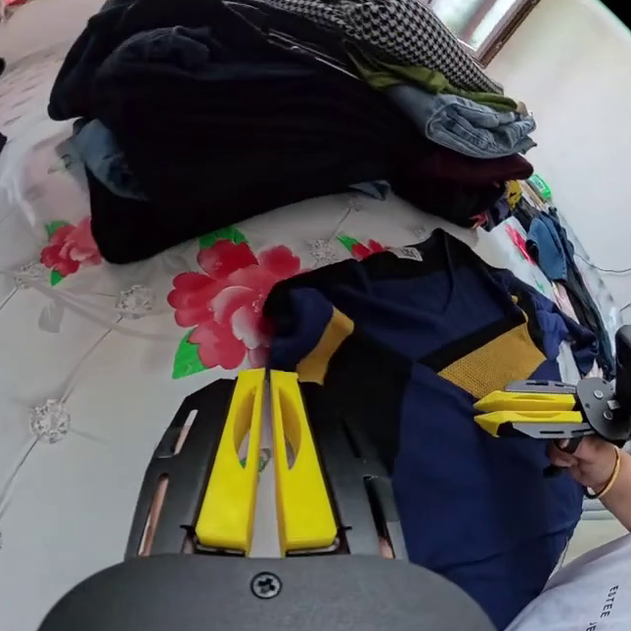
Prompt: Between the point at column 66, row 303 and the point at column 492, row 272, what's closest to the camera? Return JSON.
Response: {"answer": "point at column 66, row 303"}

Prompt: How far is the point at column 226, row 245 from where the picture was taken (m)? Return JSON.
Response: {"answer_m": 0.238}

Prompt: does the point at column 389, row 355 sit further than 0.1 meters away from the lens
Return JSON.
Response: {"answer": true}

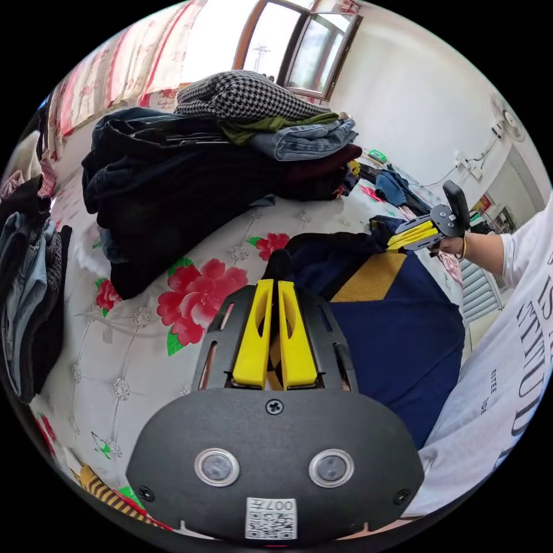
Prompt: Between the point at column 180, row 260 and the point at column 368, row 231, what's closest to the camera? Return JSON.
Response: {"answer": "point at column 180, row 260"}

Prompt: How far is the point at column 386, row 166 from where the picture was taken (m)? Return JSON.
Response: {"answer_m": 1.062}

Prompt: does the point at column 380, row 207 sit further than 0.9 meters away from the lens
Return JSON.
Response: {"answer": false}

